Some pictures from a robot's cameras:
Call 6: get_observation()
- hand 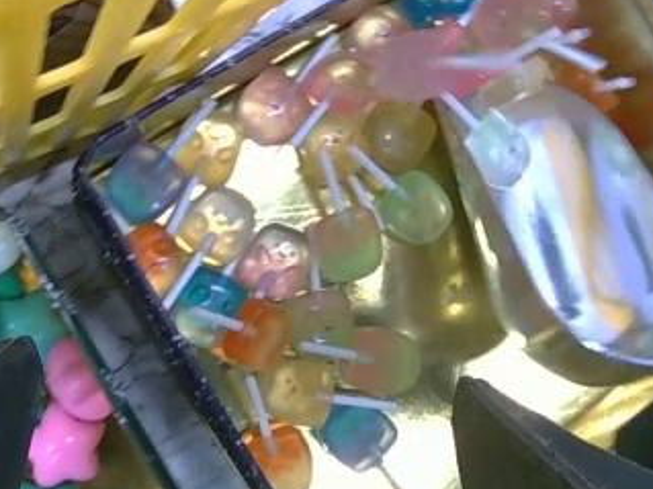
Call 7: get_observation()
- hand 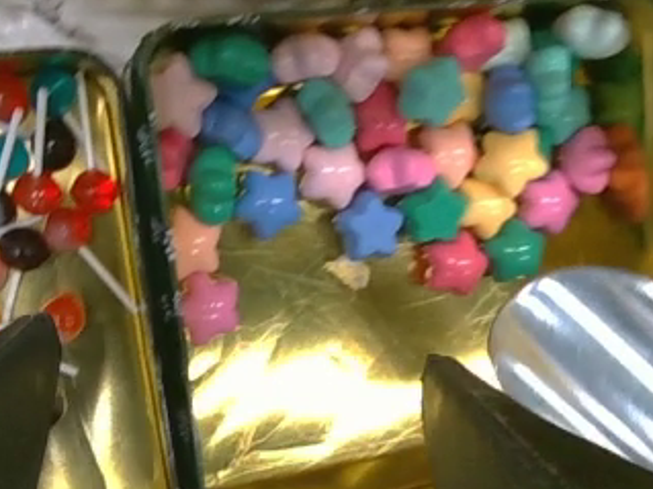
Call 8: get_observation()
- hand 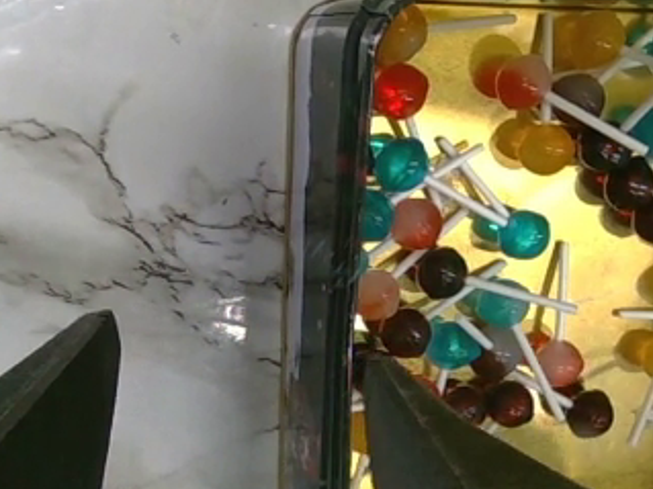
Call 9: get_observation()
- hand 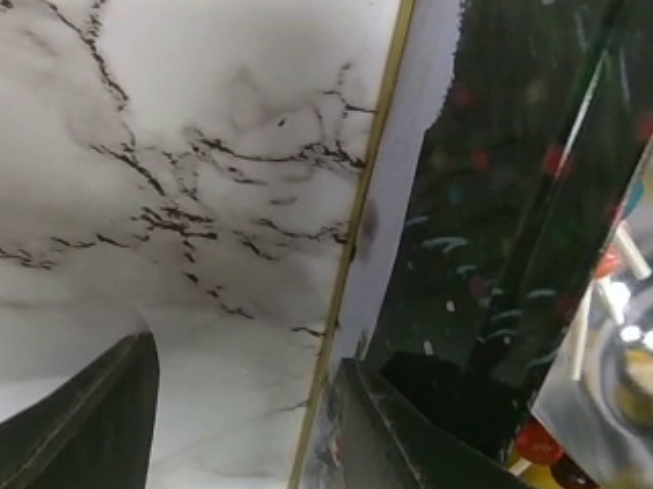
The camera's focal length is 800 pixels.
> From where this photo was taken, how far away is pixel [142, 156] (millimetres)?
127 millimeters
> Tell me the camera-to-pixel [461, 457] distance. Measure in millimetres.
96 millimeters
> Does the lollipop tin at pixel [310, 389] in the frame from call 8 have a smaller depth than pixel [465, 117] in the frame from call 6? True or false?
true
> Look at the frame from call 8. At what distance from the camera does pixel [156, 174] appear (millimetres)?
204 millimeters
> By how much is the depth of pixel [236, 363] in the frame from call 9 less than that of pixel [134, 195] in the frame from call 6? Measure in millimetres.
63 millimeters
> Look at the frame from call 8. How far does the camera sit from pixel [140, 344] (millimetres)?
214 millimeters
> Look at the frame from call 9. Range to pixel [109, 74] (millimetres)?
118 millimeters
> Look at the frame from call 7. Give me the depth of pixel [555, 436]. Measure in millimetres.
104 millimeters
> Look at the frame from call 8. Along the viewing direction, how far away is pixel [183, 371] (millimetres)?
219 millimeters
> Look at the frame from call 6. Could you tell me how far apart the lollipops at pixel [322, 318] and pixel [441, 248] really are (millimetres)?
45 millimeters
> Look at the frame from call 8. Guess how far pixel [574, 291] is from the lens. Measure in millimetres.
246 millimeters
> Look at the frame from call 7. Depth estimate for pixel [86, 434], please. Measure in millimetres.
263 millimeters
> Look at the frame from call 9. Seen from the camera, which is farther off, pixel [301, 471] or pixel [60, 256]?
pixel [301, 471]
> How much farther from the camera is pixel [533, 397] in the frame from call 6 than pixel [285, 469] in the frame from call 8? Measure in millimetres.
37 millimeters
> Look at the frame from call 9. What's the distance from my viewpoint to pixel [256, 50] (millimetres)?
125 millimeters
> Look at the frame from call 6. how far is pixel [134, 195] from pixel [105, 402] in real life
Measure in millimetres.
58 millimeters
